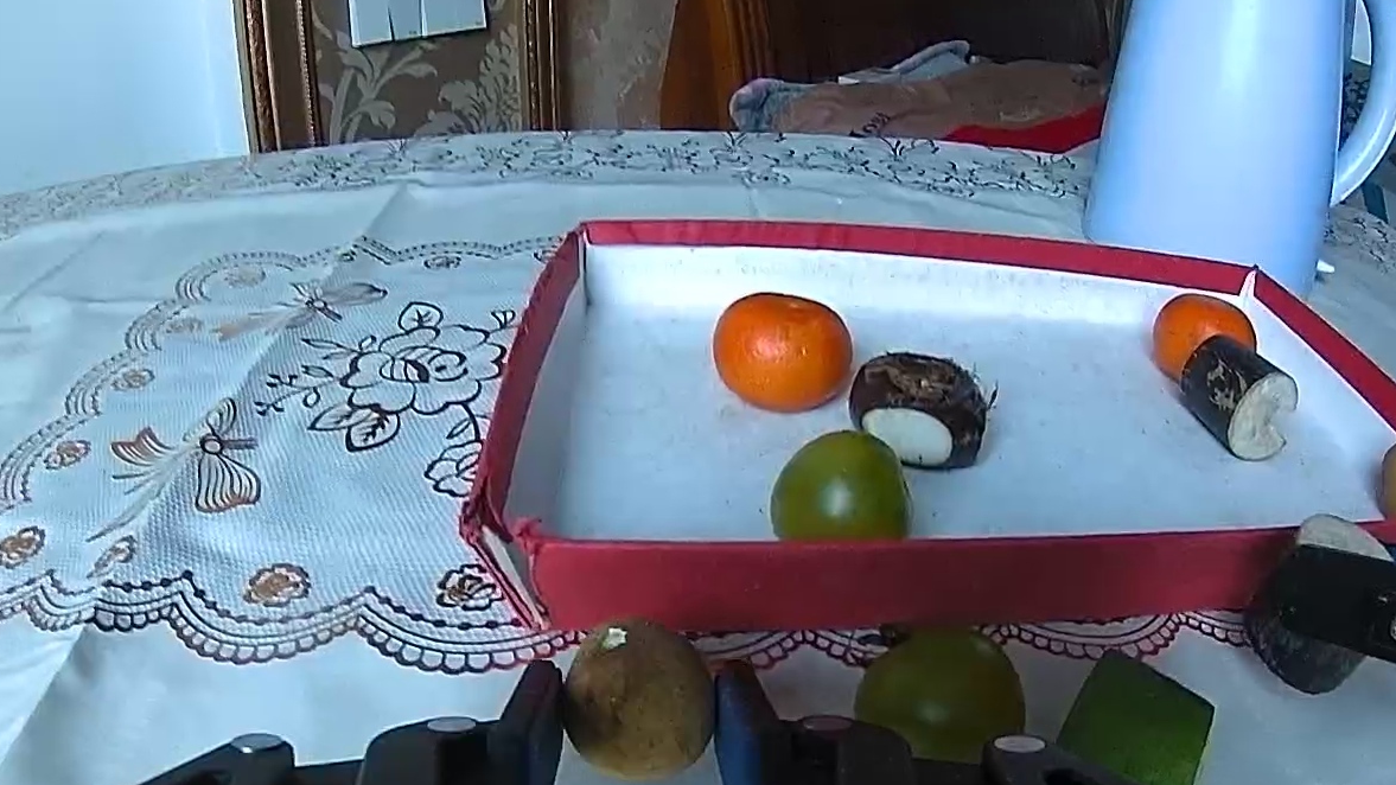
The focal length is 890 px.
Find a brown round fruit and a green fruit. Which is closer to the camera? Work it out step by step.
Brown round fruit: pixel (636, 716), depth ≈ 14.2 cm
Green fruit: pixel (840, 486), depth ≈ 20.2 cm
Compare the depths: 14.2 < 20.2
Answer: brown round fruit
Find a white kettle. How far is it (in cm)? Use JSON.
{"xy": [1223, 159], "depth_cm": 36.7}
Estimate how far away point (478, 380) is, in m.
0.305
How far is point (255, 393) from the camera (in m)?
0.291
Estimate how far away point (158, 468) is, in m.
0.256
